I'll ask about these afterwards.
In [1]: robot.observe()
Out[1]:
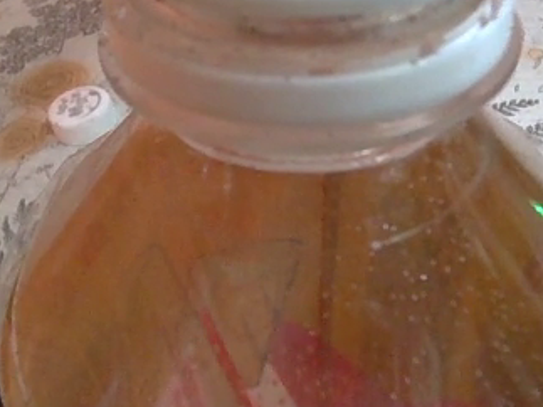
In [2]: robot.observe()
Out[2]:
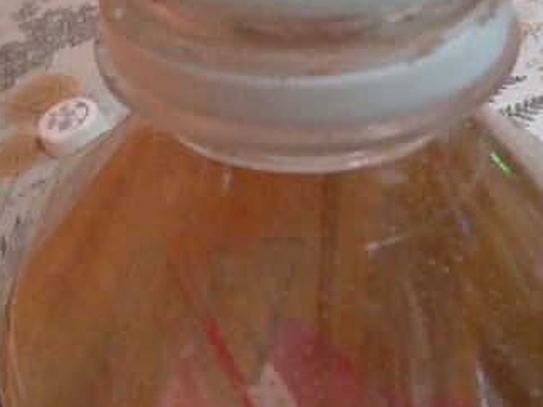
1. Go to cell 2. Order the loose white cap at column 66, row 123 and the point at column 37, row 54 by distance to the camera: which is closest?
The loose white cap at column 66, row 123
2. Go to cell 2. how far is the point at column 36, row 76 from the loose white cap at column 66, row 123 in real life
7.0 centimetres
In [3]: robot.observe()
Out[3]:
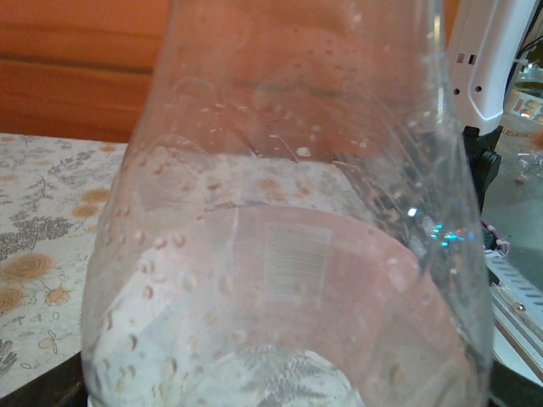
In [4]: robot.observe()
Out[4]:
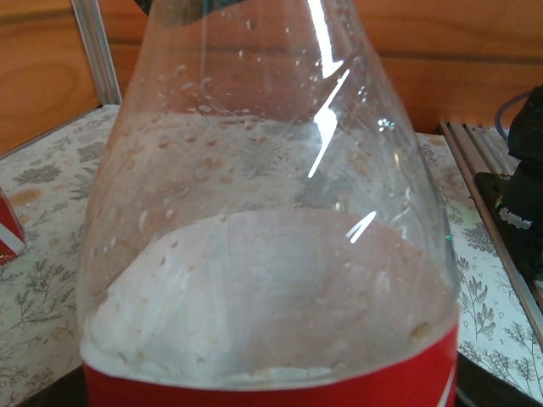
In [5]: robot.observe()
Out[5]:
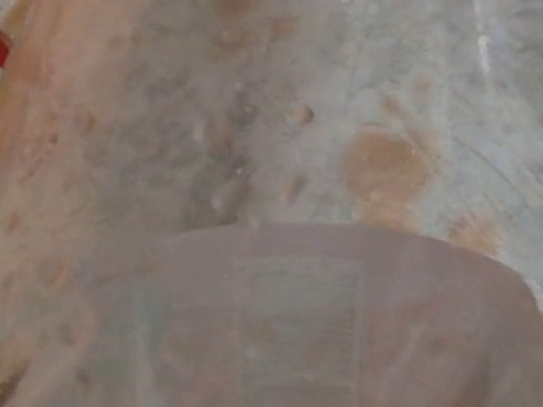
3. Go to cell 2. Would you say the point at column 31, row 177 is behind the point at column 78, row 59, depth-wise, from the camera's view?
No
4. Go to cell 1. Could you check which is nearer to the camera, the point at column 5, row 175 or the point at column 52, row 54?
The point at column 5, row 175
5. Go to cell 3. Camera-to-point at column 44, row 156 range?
51.1 centimetres
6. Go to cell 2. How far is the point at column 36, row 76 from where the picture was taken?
35.6 centimetres
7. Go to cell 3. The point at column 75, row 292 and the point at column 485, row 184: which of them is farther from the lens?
The point at column 485, row 184
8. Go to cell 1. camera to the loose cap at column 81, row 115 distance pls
29.8 centimetres
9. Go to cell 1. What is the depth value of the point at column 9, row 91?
33.7 centimetres
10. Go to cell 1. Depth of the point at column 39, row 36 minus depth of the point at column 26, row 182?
8.2 centimetres
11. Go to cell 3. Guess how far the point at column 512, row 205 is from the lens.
56.1 centimetres
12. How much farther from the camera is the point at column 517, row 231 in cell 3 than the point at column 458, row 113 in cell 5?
19.1 centimetres
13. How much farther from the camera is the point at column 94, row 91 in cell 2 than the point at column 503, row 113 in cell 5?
5.5 centimetres
